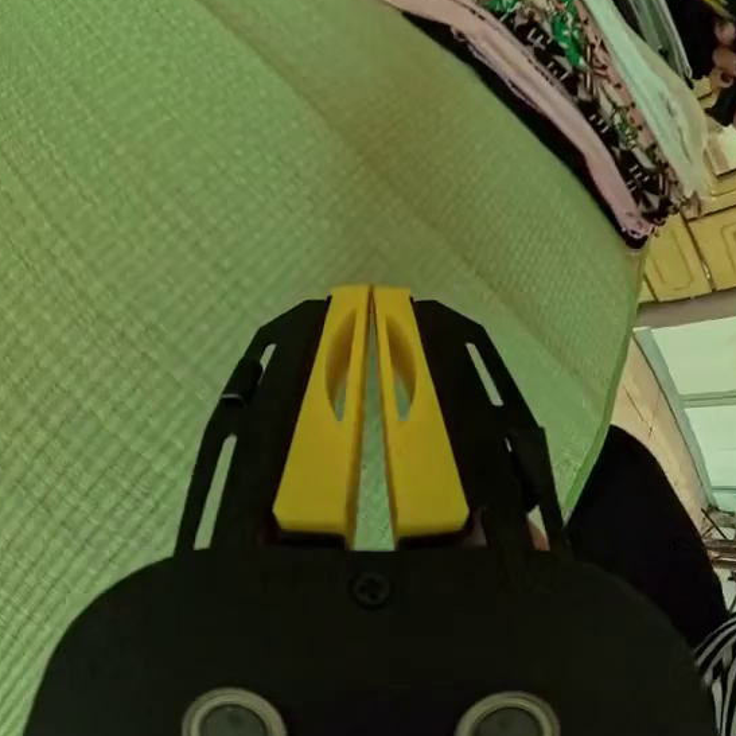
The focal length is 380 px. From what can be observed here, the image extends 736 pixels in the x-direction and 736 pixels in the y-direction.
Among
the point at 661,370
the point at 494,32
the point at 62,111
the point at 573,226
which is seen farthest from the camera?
the point at 661,370

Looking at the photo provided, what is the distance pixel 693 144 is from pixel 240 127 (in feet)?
1.74

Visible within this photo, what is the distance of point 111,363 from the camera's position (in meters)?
0.19

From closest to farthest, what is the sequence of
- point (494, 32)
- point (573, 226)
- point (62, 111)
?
1. point (62, 111)
2. point (494, 32)
3. point (573, 226)

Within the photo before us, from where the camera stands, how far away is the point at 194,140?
8.19 inches

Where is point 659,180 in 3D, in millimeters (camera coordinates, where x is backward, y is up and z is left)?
(-347, 214, -365)

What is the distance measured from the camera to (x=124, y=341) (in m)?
0.19

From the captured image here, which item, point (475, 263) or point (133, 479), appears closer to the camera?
point (133, 479)

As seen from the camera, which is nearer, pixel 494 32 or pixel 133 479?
pixel 133 479

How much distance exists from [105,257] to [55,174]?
0.222 ft

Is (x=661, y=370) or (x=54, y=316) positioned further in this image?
(x=661, y=370)

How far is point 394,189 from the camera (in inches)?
10.91

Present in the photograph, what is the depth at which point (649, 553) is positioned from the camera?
33.8cm

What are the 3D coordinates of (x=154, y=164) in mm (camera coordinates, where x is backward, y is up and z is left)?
(-197, 125, 140)

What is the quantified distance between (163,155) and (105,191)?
0.148 feet

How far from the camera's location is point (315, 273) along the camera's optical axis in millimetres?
246

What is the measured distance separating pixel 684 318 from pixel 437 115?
1717 millimetres

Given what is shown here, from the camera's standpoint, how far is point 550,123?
14.04 inches

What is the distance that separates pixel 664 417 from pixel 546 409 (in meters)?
2.14

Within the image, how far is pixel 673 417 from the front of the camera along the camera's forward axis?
1827 mm

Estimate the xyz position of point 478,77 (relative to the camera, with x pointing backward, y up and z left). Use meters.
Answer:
(-0.336, 0.323, -0.128)

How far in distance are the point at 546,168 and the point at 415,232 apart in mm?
232

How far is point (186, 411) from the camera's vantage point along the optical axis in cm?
20.6
